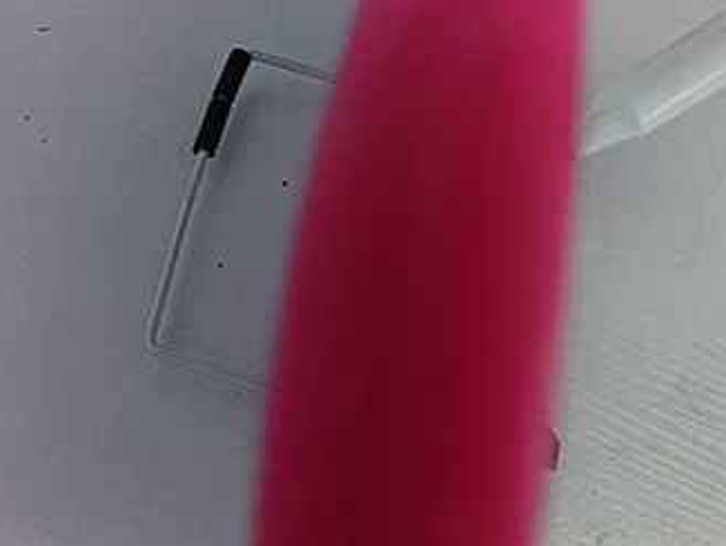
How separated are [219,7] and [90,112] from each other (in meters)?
0.09

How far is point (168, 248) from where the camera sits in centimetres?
32.8

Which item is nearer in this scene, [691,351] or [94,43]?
[691,351]

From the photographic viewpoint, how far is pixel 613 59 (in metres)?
0.40

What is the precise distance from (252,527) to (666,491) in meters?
0.17

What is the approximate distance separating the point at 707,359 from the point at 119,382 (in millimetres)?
264

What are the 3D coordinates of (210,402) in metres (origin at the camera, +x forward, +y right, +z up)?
(0.302, -0.062, -0.052)

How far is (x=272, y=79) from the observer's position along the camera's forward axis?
1.218 ft

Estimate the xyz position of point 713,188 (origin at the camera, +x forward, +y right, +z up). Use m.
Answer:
(0.372, 0.187, 0.044)

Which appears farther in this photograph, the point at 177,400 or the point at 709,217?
the point at 709,217

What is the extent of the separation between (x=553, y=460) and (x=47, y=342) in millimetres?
217

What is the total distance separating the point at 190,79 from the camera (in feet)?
1.20

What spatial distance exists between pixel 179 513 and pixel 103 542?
0.03 m

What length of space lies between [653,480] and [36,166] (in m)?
0.32

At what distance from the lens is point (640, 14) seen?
421 mm

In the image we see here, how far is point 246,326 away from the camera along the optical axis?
317 mm

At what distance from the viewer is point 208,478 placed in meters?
0.29

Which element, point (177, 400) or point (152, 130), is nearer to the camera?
point (177, 400)

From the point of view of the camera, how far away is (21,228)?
32.4 centimetres

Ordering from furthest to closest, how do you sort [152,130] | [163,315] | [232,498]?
1. [152,130]
2. [163,315]
3. [232,498]

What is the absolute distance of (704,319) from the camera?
340 millimetres

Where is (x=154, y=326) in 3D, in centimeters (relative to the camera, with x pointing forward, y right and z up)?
(31.3, -8.8, -2.3)

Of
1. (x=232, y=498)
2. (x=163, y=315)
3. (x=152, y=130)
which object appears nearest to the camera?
(x=232, y=498)
